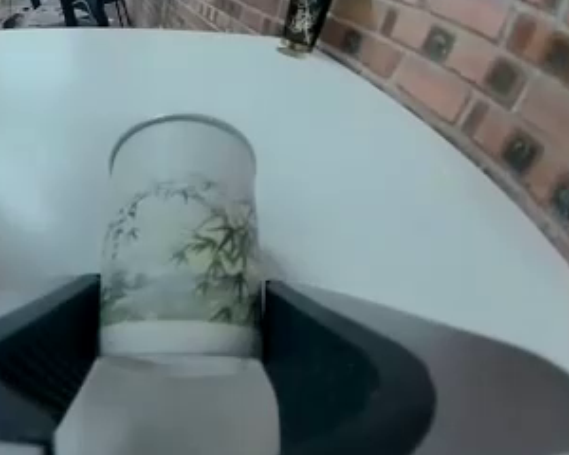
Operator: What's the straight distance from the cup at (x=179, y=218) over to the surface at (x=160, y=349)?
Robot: 0.038 m
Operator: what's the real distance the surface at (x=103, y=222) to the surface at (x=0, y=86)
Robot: 0.213 m
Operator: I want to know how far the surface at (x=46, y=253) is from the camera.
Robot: 0.119 m
